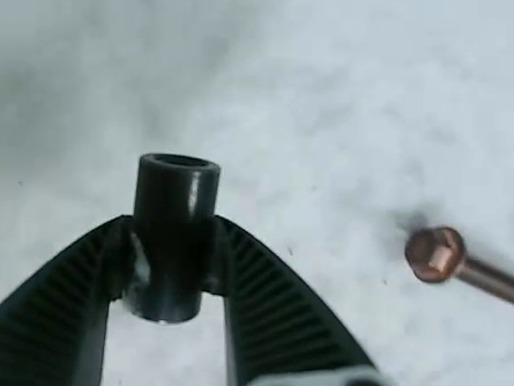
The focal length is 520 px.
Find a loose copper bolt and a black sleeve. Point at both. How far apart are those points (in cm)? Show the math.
Loose copper bolt: pixel (455, 264), depth ≈ 15.8 cm
Black sleeve: pixel (178, 193), depth ≈ 11.8 cm
Offset across the image ≈ 8.6 cm
Depth offset = 15.8 - 11.8 = 4.0 cm
Straight-line distance = √(offset across the image² + depth offset²) = √(8.6² + 4.0²) = 9.5 cm
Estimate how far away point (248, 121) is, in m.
0.159
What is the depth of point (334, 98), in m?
0.161
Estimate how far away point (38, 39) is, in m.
0.150
